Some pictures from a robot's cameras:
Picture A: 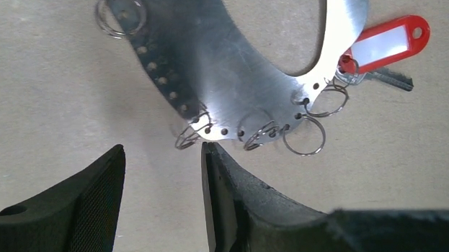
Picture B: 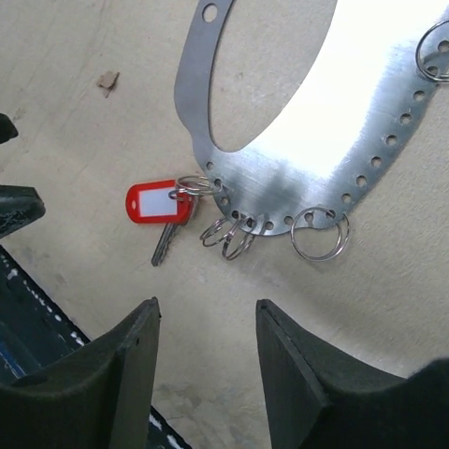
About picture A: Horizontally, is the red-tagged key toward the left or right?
right
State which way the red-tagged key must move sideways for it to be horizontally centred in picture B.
right
